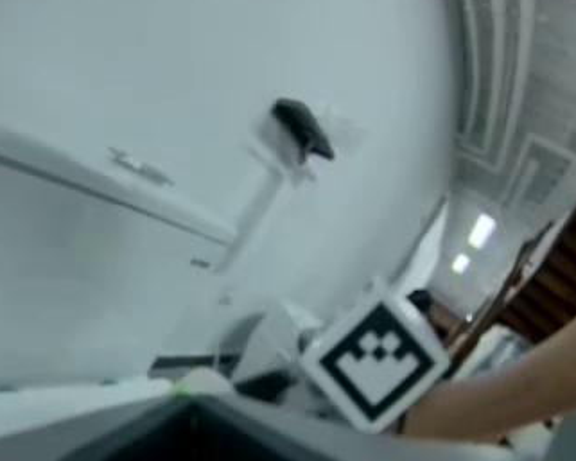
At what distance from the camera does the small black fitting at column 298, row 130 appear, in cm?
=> Roughly 90.2 cm
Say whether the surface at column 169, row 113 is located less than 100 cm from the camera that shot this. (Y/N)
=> Y
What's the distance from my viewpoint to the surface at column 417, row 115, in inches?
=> Roughly 68.4 in
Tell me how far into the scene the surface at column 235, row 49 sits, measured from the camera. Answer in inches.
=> Roughly 24.9 in
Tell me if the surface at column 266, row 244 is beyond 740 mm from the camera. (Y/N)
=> Y
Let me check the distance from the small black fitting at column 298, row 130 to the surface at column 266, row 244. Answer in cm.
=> Roughly 45.7 cm
